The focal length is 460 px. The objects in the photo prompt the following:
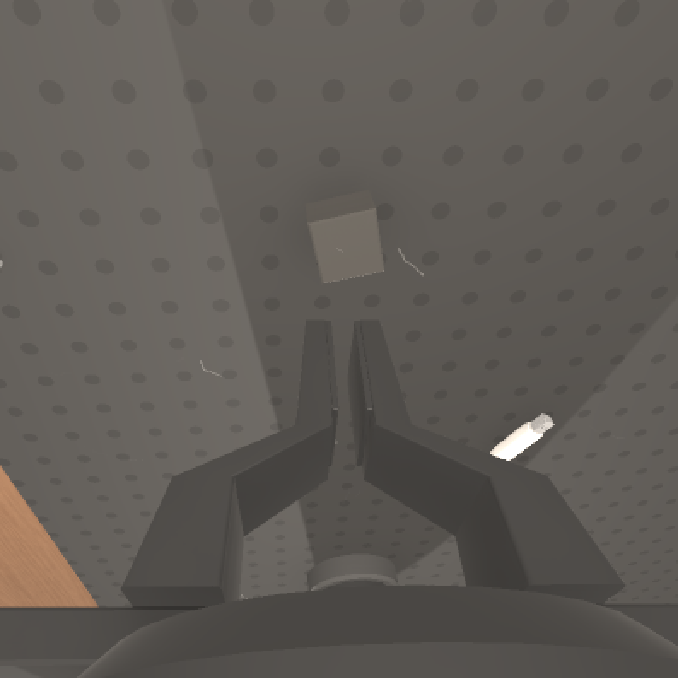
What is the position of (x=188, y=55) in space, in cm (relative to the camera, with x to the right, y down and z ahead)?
(-5.6, -10.5, 15.9)

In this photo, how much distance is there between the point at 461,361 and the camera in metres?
0.297

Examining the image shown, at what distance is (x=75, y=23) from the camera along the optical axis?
146mm

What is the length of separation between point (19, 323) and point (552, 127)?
0.907ft

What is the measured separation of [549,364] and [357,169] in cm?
18.8

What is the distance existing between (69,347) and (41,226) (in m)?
0.078

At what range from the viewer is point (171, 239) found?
212 millimetres

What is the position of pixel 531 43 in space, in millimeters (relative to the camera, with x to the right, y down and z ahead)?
(74, -113, 173)

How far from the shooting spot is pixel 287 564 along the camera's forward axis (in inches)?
18.75

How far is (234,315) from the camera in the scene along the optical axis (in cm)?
24.9

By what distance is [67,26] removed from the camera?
147 millimetres

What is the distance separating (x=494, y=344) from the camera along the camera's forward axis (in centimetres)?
29.0

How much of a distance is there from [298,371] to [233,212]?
11.4 centimetres

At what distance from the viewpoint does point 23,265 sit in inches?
8.30
